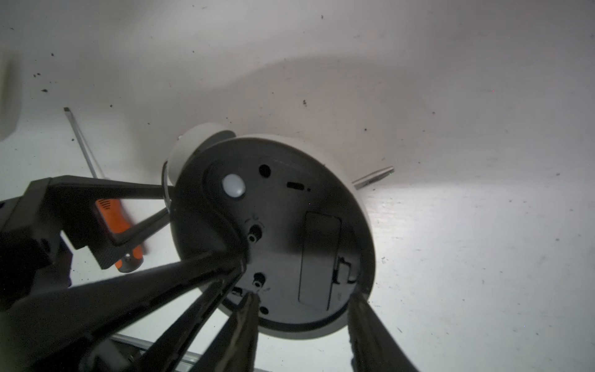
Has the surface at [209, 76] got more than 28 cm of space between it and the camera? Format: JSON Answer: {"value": false}
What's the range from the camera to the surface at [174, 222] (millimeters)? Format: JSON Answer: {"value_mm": 113}
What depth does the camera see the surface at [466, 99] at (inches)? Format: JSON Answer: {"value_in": 4.4}
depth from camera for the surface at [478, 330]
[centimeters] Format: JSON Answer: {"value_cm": 15.5}
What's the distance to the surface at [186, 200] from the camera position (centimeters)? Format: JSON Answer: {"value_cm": 10.9}
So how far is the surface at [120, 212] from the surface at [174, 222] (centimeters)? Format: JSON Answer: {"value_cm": 15.0}
